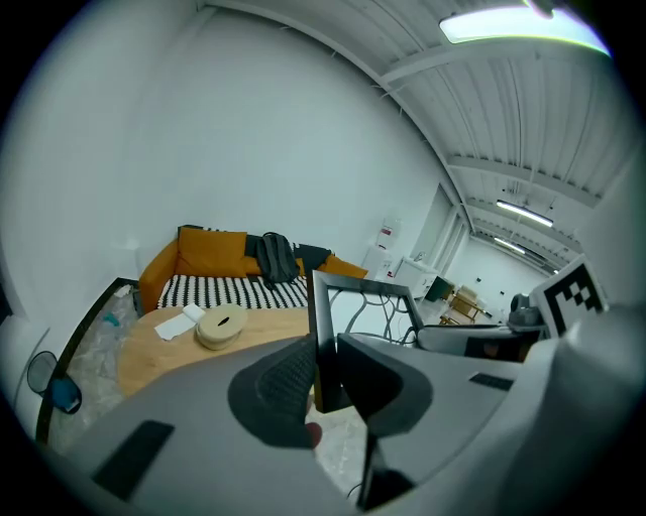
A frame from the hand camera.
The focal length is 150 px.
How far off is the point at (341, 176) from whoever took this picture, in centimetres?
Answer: roughly 152.3 centimetres
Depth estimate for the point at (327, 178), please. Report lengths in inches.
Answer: roughly 57.4 inches
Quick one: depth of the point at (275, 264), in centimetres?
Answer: roughly 123.1 centimetres
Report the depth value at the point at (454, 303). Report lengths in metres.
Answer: roughly 3.604 metres
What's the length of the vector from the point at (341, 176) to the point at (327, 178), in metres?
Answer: roughly 0.180 metres
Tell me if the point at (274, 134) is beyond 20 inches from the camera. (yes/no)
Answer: yes
